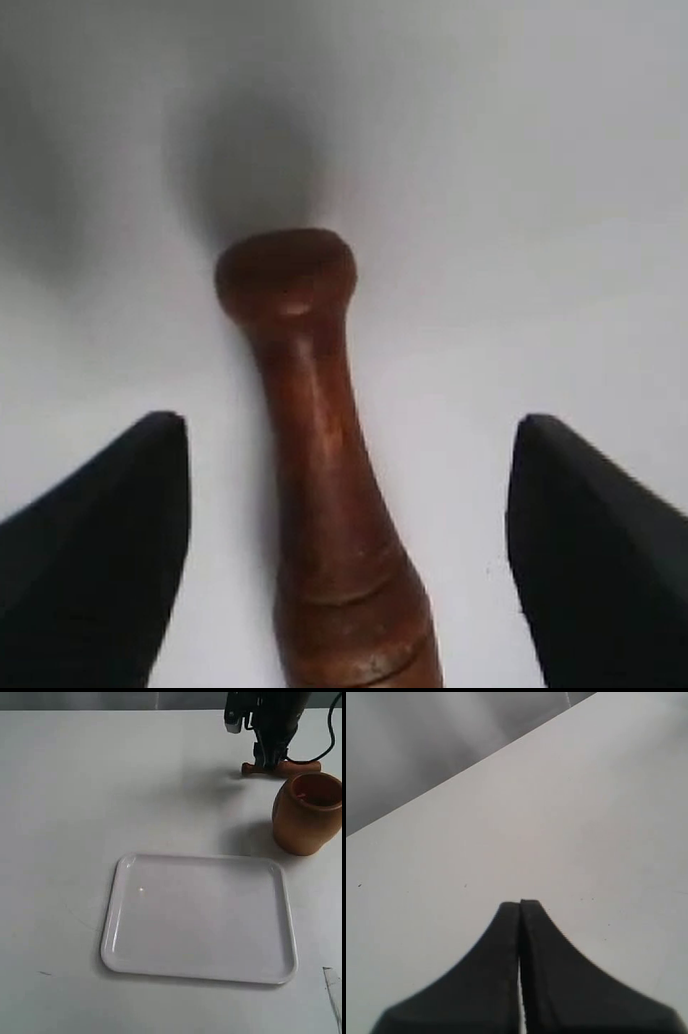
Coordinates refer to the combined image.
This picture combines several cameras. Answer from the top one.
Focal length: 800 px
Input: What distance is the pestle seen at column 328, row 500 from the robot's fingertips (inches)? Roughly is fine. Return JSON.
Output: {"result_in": 1}
